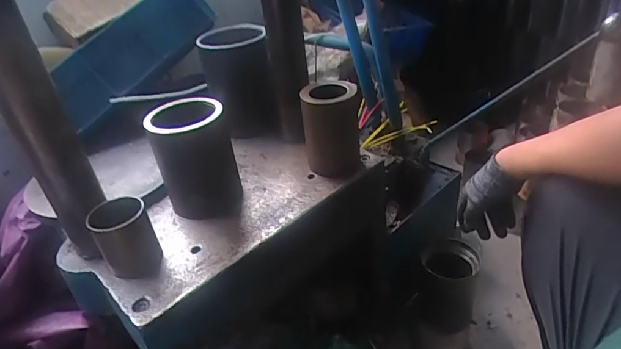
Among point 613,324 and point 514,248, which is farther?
point 514,248

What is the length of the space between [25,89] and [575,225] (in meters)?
0.665

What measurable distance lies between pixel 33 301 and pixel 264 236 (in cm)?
50.4

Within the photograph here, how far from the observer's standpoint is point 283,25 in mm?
720

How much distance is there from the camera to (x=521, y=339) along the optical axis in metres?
0.908

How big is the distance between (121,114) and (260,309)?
17.83 inches

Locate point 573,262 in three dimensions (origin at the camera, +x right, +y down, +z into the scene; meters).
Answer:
(0.326, 0.110, 0.533)

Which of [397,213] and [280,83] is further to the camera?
[397,213]

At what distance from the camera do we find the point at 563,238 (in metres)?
0.545

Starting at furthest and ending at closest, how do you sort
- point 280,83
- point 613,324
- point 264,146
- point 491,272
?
point 491,272 → point 264,146 → point 280,83 → point 613,324

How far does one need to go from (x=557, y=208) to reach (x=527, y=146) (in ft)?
0.349

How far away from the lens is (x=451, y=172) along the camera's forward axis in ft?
3.224

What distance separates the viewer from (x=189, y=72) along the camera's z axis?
39.93 inches

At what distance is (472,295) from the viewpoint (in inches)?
37.87

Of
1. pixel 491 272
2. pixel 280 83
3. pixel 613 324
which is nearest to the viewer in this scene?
pixel 613 324

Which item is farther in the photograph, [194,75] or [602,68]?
[194,75]

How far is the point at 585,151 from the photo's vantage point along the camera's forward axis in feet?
1.670

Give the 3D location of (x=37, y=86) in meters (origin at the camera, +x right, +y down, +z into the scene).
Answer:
(-0.308, -0.099, 0.485)

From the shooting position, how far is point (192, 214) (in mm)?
663

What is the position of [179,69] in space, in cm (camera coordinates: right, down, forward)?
(-30.8, -24.7, 101.0)

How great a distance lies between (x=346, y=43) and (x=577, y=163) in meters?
0.528

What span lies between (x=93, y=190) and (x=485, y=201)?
1.899 feet

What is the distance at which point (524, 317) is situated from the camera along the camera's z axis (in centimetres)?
95.1
